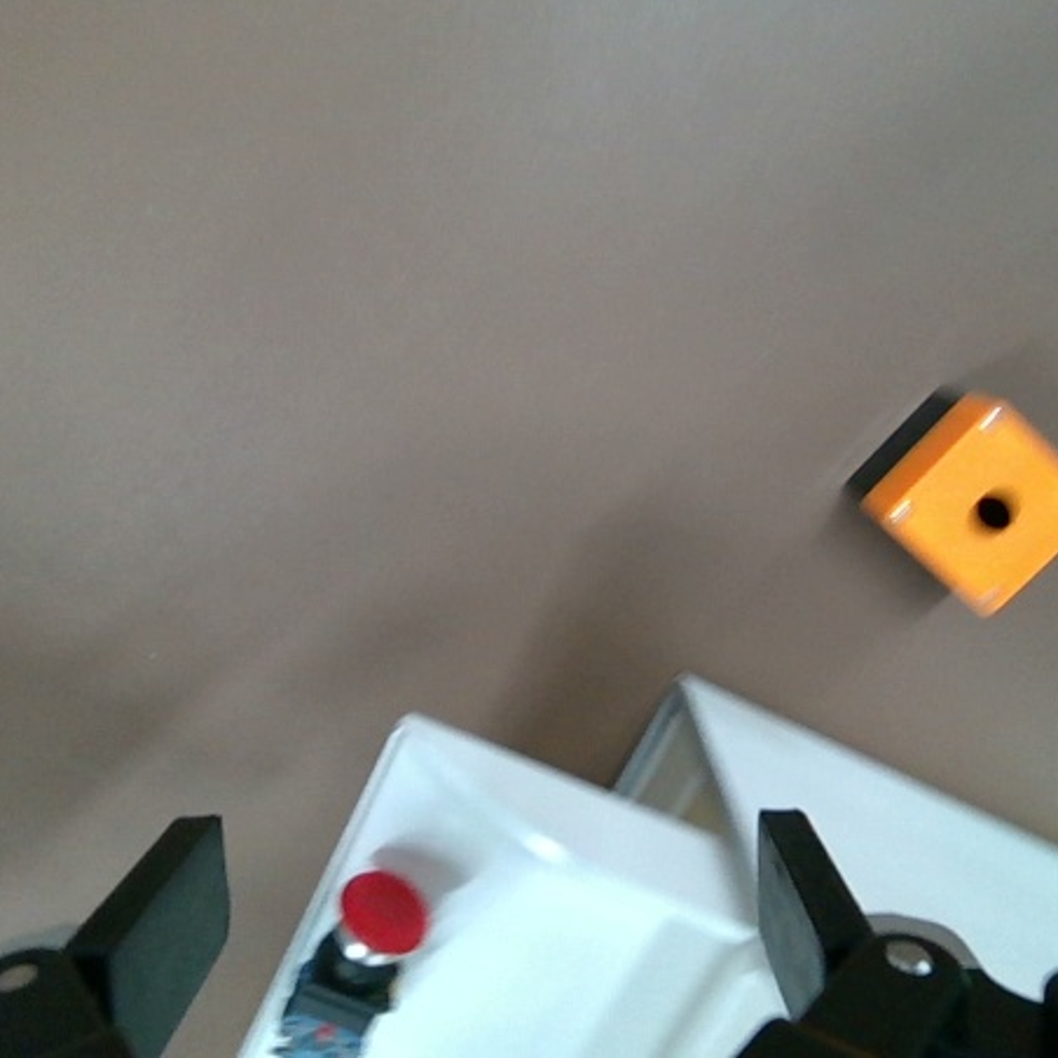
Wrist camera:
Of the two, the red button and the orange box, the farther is the orange box.
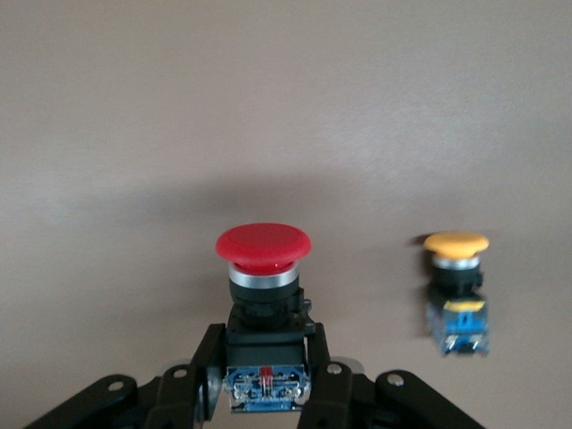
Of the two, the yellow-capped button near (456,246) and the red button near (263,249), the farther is the yellow-capped button.
